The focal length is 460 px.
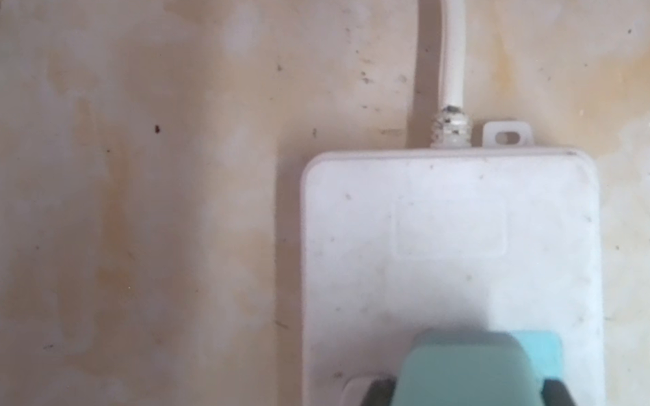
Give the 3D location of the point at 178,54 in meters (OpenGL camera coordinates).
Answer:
(-0.045, 0.046, -0.168)

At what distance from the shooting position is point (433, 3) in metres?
0.141

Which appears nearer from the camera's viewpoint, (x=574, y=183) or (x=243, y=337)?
(x=574, y=183)

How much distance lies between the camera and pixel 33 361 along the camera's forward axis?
0.619 feet

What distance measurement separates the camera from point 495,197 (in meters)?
0.111

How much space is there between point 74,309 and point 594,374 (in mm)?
161

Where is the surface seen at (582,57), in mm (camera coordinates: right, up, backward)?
(80, 43, -128)

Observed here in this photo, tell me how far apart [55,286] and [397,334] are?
11.9 cm

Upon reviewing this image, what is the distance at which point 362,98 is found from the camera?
0.493ft

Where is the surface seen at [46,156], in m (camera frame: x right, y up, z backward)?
(-0.085, 0.016, -0.183)

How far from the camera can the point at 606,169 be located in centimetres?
12.8

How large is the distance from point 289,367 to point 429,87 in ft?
0.310

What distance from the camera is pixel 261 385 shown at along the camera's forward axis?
16.7 centimetres

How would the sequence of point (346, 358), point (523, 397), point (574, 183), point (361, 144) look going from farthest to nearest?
point (361, 144), point (346, 358), point (574, 183), point (523, 397)

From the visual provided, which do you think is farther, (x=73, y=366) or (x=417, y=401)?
(x=73, y=366)

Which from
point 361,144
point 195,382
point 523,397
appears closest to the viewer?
point 523,397

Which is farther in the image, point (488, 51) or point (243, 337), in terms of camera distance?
point (243, 337)

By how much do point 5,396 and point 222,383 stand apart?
0.069m

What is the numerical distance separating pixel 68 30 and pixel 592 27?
0.171m

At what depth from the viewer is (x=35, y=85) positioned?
0.183 meters

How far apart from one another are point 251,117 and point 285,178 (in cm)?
2.2

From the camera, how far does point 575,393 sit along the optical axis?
0.109 metres

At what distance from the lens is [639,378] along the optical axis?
0.425ft
